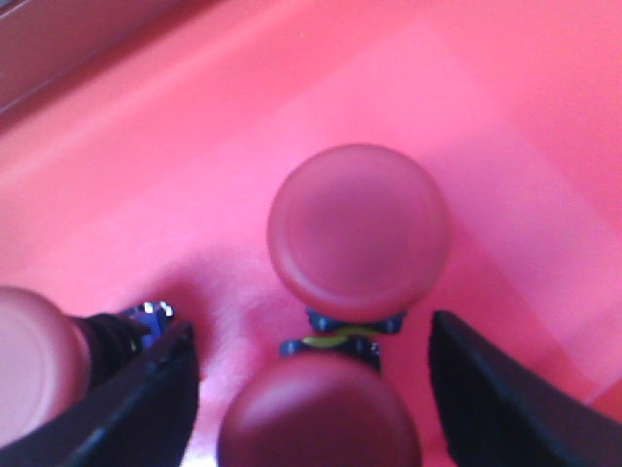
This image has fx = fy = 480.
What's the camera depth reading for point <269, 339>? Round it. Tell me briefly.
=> In camera coordinates, point <269, 339> has a depth of 7 inches.
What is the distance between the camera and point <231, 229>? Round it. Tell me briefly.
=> Point <231, 229> is at a depth of 7 inches.
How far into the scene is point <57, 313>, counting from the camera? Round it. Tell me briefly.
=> The z-distance from the camera to point <57, 313> is 4 inches.
